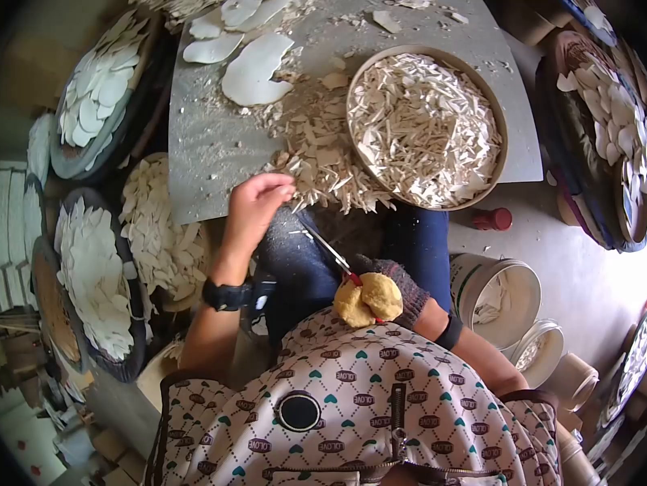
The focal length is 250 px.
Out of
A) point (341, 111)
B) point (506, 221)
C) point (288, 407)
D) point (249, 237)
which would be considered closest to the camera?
point (288, 407)

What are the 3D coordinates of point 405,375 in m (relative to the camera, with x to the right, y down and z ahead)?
(0.076, 0.123, 0.200)

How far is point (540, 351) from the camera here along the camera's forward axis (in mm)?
614

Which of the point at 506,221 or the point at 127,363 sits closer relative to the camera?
the point at 506,221

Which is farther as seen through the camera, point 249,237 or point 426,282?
point 426,282

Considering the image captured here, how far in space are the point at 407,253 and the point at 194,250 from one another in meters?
0.657

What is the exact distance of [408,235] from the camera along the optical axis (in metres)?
0.455

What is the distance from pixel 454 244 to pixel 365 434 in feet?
2.976

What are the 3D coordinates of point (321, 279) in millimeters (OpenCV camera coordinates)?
(-3, 70, 480)

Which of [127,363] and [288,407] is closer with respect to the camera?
[288,407]

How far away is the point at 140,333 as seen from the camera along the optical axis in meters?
0.763

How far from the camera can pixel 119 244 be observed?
2.410ft

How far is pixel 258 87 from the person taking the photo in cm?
39.7

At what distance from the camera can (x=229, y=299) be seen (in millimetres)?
293

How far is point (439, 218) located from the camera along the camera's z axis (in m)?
0.447

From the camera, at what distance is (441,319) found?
0.308 metres

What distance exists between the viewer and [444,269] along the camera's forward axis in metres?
0.444

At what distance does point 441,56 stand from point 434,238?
35.6 centimetres

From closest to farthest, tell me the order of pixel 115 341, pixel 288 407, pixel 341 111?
pixel 288 407
pixel 341 111
pixel 115 341

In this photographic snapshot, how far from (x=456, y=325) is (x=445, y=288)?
15.4 centimetres

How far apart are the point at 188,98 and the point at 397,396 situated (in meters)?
0.629

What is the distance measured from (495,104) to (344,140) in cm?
31.3

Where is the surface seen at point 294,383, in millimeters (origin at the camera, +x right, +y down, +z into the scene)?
(-25, 122, 192)
